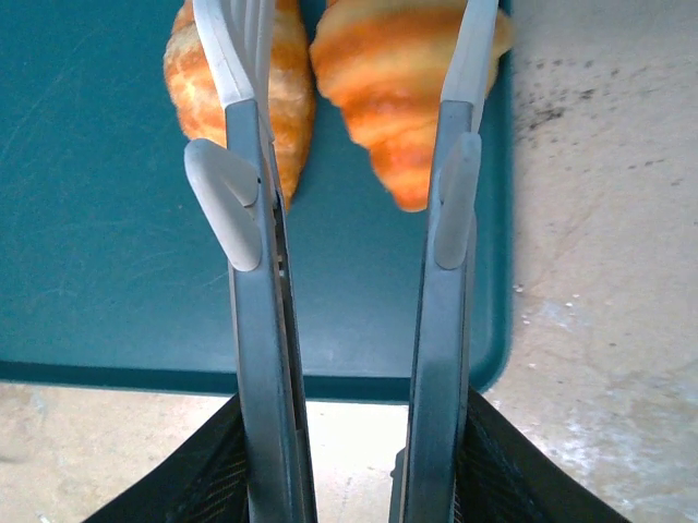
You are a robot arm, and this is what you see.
Q1. Would turning the camera right swing it away from or toward the teal tray @ (115, 296)?
A1. away from

Q2. To bring the teal tray @ (115, 296) to the middle of the view, should the image content be dragged right or left?
A2. right

